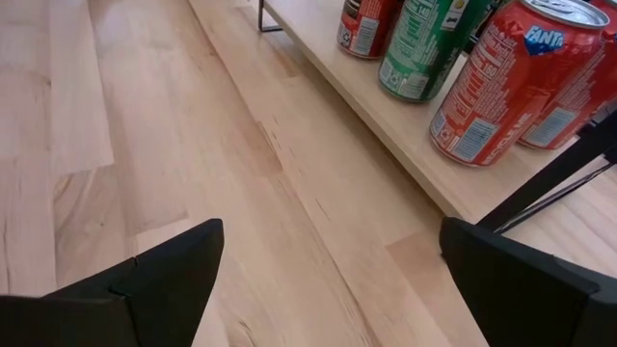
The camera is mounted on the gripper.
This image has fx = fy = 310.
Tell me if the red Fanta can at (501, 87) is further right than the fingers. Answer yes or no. Yes.
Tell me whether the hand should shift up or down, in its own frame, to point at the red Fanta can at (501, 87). Up.
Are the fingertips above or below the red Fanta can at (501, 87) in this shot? Below.
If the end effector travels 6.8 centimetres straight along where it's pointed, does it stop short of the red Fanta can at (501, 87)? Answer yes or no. Yes.
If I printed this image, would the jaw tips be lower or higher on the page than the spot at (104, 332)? Higher.
